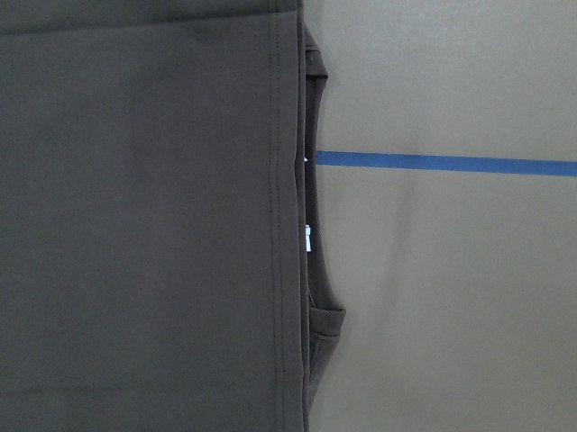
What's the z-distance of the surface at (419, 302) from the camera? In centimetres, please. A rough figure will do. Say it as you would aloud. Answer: Twenty-nine centimetres
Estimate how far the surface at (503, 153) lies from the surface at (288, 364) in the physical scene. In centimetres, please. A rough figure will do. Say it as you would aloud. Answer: Twenty-one centimetres
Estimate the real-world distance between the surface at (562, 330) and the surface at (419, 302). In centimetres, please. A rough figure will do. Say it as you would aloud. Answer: Ten centimetres
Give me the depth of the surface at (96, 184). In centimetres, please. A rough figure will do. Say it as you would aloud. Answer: Thirty-one centimetres
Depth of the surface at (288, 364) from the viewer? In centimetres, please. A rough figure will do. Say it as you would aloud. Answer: Thirty centimetres
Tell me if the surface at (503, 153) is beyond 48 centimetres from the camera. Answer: Nope
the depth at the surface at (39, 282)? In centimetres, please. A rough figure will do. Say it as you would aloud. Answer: Thirty-two centimetres
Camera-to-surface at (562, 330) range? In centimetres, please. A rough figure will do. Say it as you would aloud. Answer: Twenty-eight centimetres
